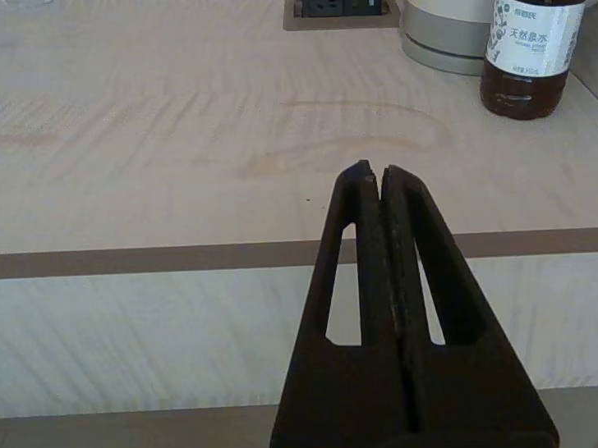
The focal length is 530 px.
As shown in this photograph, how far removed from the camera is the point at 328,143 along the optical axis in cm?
38.4

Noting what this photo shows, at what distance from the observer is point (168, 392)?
0.386 m

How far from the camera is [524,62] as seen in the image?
358 mm

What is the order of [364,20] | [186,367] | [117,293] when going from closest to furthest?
[117,293] < [186,367] < [364,20]

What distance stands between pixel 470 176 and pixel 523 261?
0.219 feet

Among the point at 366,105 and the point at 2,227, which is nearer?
the point at 2,227

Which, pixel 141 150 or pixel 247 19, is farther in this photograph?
pixel 247 19

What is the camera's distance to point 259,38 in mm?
551

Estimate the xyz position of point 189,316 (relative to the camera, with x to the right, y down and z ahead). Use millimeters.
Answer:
(-67, 57, 336)

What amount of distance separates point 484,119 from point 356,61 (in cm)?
14.8

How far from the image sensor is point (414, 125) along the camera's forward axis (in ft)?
1.302

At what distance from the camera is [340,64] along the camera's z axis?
49.0 centimetres

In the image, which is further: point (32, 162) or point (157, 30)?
point (157, 30)

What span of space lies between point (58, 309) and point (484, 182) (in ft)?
0.908

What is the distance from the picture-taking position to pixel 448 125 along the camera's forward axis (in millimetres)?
394

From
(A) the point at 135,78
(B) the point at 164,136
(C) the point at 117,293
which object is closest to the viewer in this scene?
(C) the point at 117,293

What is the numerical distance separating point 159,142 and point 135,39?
0.718 feet

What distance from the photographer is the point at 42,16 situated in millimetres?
630

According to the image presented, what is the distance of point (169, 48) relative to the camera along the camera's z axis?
541 millimetres

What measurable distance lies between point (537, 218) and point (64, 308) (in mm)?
290

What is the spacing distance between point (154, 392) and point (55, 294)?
107 millimetres

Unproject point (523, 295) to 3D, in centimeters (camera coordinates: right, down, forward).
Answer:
(14.4, 4.6, 32.7)

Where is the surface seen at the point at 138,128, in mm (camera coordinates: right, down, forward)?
(-123, -74, 417)
